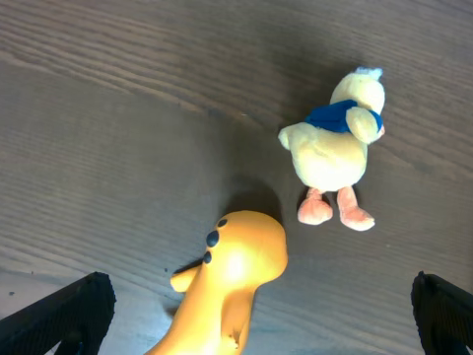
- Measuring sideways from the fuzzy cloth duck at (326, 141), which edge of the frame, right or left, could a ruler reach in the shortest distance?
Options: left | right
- right
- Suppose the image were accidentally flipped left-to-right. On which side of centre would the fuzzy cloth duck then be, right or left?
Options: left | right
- left
